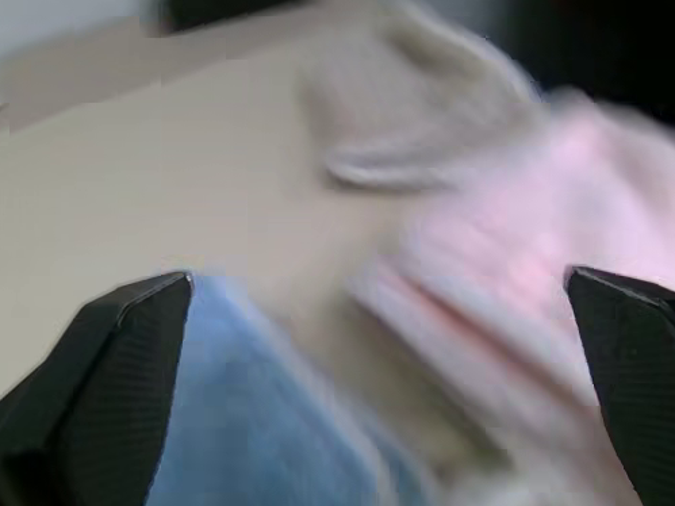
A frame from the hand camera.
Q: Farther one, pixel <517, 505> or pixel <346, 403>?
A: pixel <346, 403>
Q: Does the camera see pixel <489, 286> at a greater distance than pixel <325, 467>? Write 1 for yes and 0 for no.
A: 0
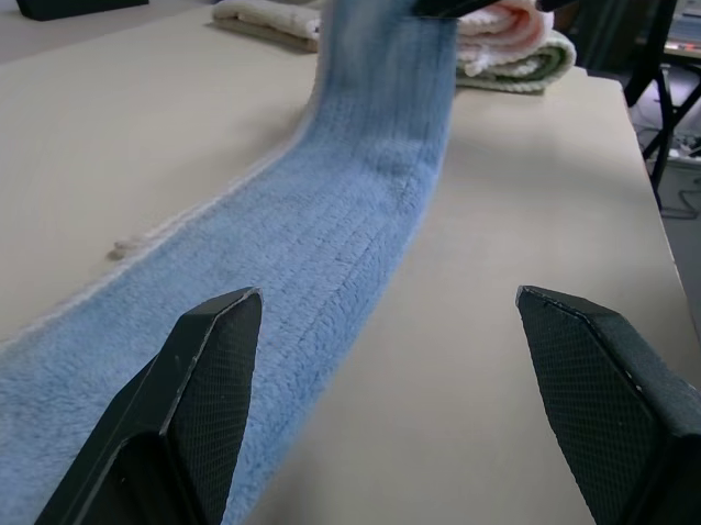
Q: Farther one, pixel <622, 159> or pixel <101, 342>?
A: pixel <622, 159>
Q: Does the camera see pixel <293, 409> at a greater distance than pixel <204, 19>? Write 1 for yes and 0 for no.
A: 0
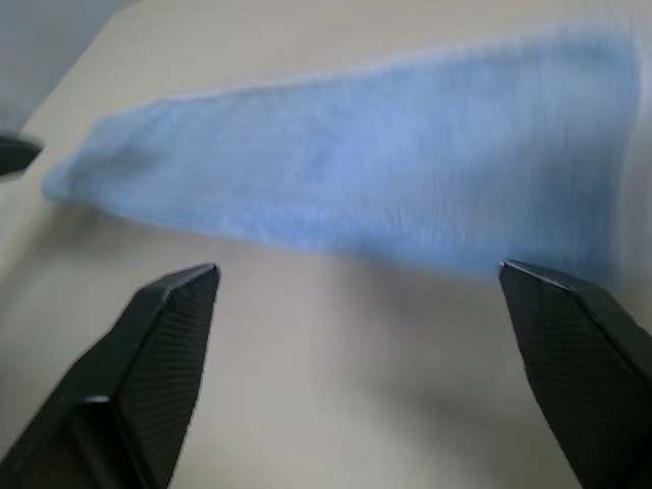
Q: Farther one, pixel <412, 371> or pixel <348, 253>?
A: pixel <348, 253>
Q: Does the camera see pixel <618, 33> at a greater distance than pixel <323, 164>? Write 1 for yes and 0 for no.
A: 0
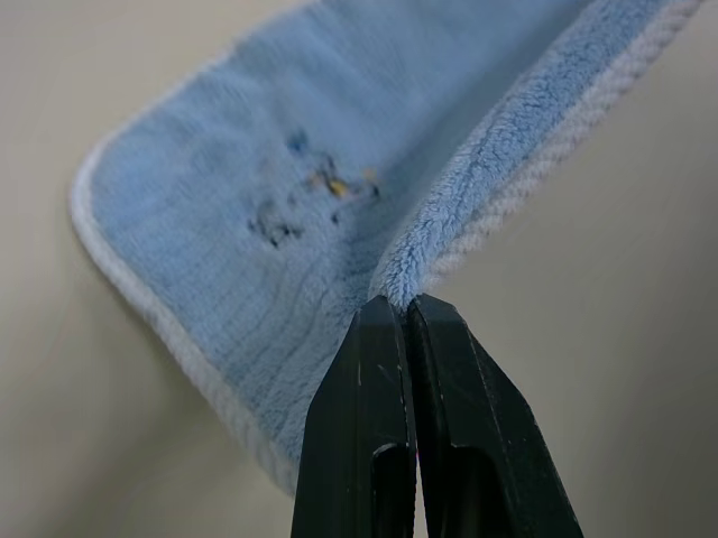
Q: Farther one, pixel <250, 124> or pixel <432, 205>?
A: pixel <250, 124>
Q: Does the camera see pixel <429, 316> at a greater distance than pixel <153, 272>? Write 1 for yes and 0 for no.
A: 0
